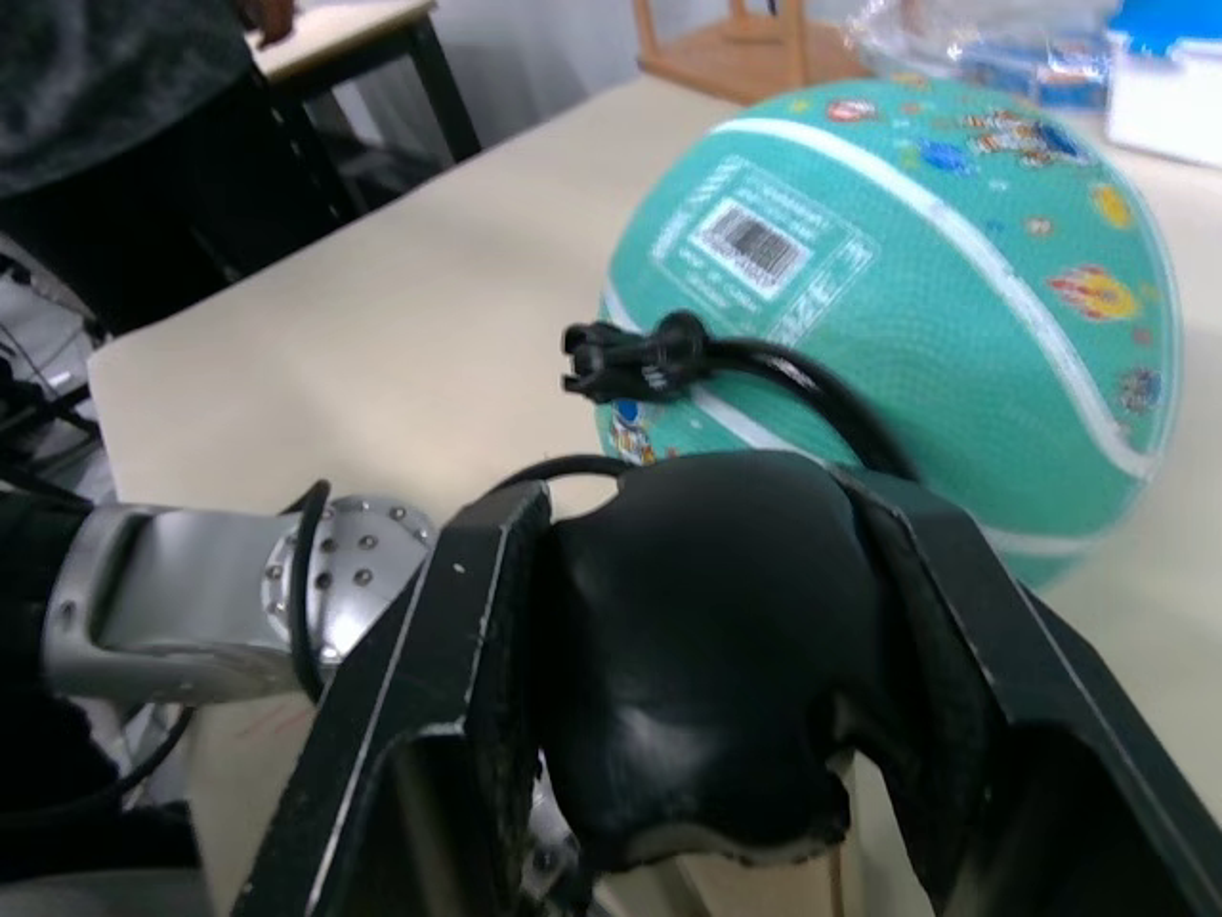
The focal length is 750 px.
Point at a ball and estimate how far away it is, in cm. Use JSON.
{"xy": [955, 287], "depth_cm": 17.1}
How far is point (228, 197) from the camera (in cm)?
93.8
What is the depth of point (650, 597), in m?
0.073
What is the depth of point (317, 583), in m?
0.232
